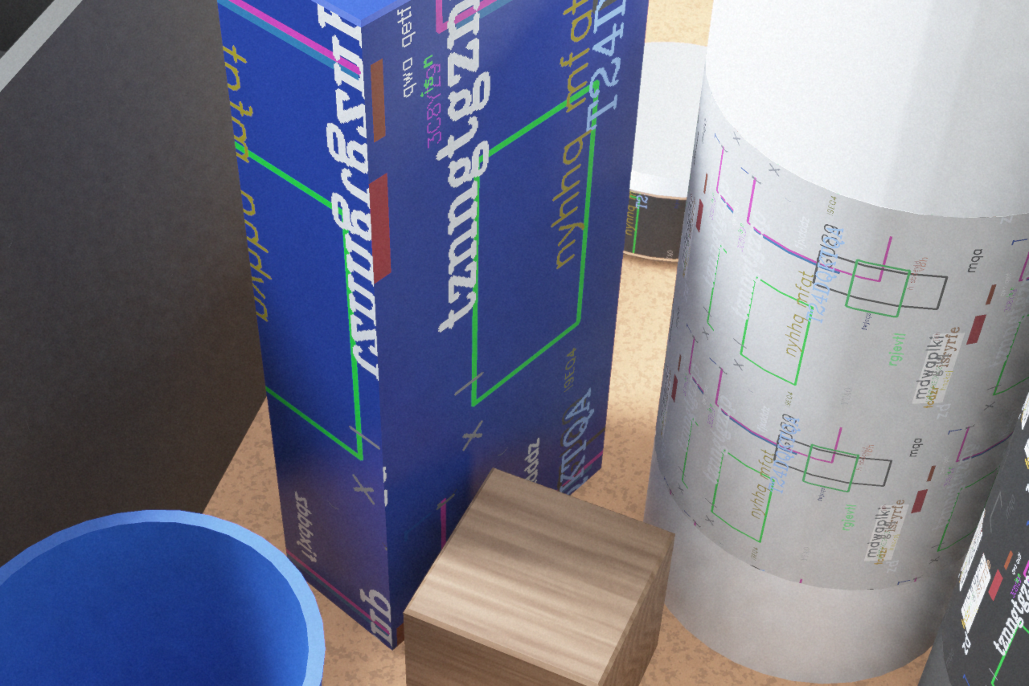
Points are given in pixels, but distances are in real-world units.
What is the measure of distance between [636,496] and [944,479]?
114 millimetres

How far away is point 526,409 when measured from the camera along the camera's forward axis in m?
0.385

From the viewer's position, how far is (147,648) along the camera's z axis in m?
0.326

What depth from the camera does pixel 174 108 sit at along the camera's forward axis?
0.353 metres

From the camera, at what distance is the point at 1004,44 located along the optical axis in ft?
0.844

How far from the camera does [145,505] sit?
1.263ft

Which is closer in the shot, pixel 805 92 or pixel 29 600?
pixel 805 92

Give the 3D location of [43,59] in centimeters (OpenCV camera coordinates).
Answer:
(-8.9, -5.4, 29.1)

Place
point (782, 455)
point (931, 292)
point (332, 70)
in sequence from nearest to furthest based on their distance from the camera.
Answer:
point (332, 70) < point (931, 292) < point (782, 455)

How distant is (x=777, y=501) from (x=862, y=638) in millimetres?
54

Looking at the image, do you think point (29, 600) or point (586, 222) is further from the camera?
point (586, 222)

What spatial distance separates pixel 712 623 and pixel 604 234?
10.5 centimetres

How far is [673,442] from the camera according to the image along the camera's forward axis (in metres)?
0.374

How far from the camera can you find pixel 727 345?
13.09 inches

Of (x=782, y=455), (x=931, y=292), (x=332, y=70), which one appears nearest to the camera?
(x=332, y=70)

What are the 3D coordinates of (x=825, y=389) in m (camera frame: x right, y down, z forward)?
(0.065, 0.010, 0.321)

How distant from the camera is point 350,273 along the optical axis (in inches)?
12.18

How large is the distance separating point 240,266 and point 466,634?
12.9 cm

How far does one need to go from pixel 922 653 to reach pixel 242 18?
0.239 m

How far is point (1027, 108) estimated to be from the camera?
26.7 cm

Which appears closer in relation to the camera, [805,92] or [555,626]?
[805,92]

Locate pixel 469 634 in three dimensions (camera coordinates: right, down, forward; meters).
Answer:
(-0.010, 0.065, 0.343)

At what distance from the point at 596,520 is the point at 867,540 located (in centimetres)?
6.3
